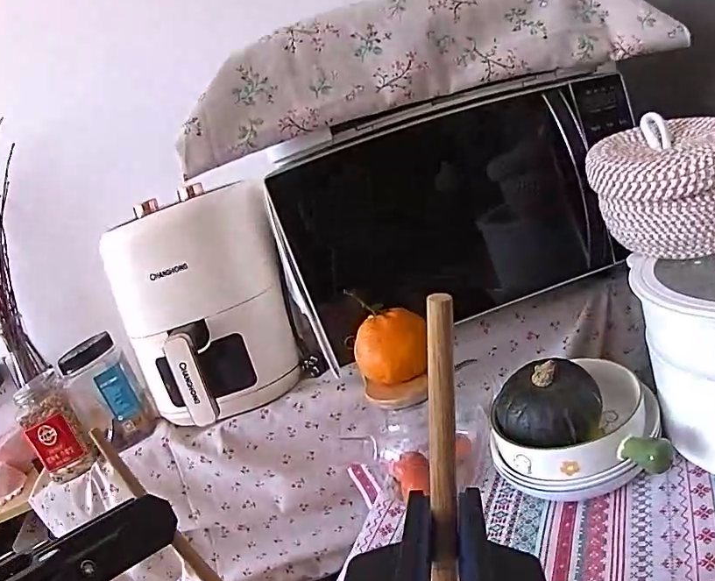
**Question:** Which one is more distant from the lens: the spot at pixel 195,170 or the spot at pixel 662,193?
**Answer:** Of the spot at pixel 195,170 and the spot at pixel 662,193, the one with the larger depth is the spot at pixel 195,170.

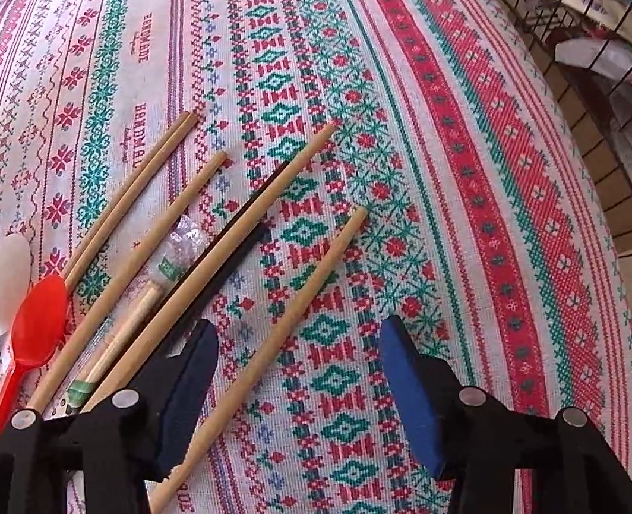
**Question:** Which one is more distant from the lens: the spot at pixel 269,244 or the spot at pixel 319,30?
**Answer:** Of the spot at pixel 269,244 and the spot at pixel 319,30, the one with the larger depth is the spot at pixel 319,30.

